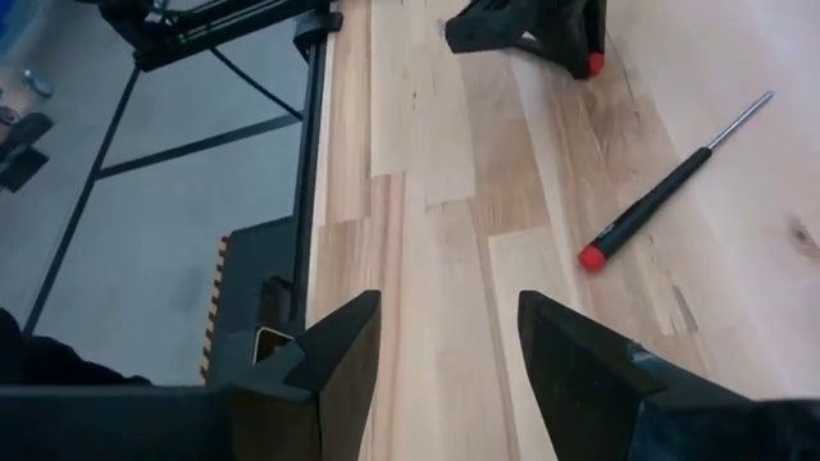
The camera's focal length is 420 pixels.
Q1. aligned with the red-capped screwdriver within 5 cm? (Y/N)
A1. N

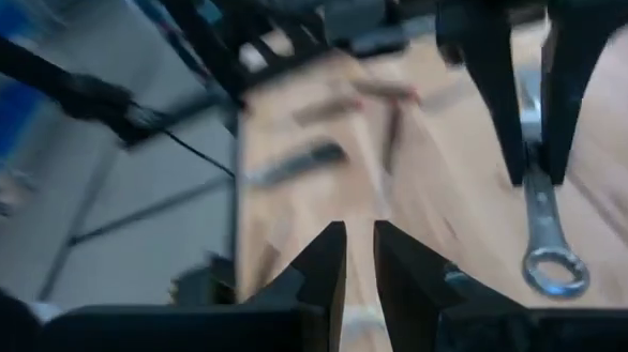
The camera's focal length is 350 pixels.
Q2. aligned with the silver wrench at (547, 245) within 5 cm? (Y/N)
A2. N

